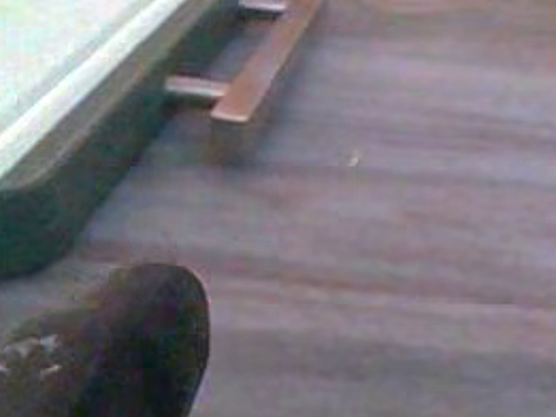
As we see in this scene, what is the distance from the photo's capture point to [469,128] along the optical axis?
0.29 metres

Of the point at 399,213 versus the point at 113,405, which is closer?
the point at 113,405

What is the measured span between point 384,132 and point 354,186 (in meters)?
0.04

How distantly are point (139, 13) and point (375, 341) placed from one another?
15.7 centimetres

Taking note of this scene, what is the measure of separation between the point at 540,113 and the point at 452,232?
0.318 ft

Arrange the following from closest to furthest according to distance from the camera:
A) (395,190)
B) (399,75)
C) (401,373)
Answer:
(401,373) < (395,190) < (399,75)

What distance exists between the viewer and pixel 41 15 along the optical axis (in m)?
0.29

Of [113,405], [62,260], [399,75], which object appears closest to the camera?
[113,405]

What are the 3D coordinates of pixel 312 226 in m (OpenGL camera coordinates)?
(0.010, -0.005, -0.230)

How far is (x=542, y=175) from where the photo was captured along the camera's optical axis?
262 millimetres

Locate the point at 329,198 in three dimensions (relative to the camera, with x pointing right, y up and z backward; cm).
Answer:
(1.5, 0.2, -24.3)

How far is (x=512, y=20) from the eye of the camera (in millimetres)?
396

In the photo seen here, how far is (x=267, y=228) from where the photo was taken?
22.8cm

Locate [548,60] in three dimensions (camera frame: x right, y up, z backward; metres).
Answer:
(0.114, 0.062, -0.355)

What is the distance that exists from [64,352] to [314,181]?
0.18 meters

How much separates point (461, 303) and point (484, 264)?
0.064 ft

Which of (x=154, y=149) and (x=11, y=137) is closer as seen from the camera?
(x=11, y=137)

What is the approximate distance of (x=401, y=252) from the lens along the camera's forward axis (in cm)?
22.2

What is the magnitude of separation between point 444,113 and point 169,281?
0.22m

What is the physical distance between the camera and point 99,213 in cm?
23.0

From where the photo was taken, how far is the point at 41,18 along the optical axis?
289mm

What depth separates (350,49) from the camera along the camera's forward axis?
0.35m

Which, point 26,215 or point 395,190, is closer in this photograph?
point 26,215
